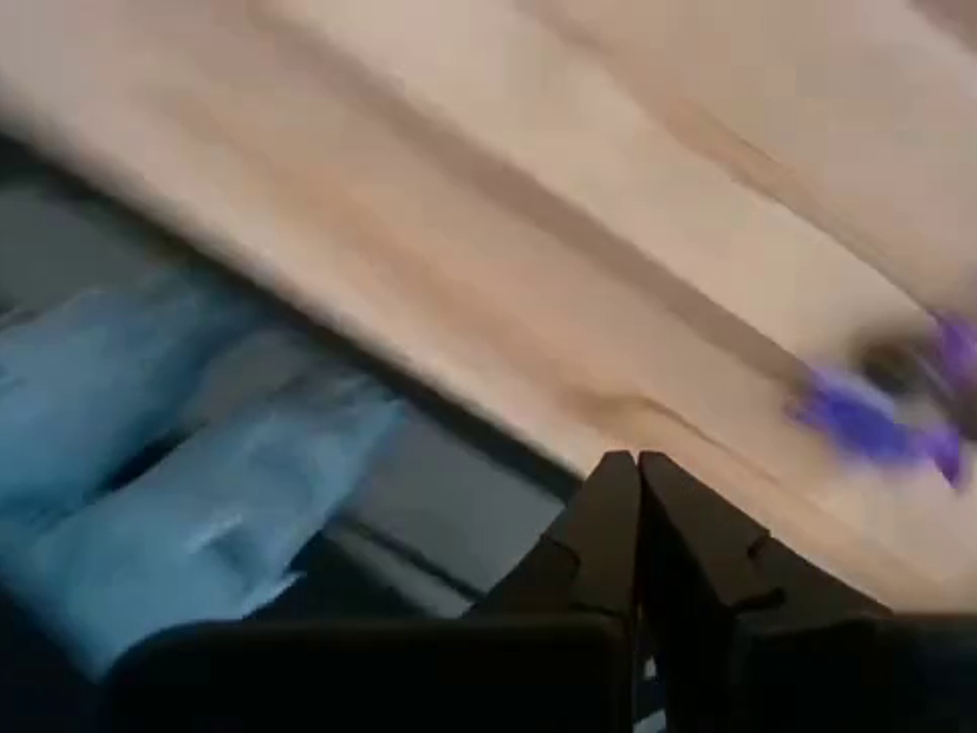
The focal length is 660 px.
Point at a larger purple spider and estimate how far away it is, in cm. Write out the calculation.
Location: (845, 408)
Edges: (804, 394), (963, 473)
Span in pixels = sqrt((963 - 804)^2 + (473 - 394)^2) = 178 px
True span ≈ 5.7 cm
Depth = focal length * true span / span in pixels = 660 * 5.7 / 178 = 21.1 cm
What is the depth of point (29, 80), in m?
0.23
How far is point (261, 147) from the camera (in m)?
0.22
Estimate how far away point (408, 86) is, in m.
0.19
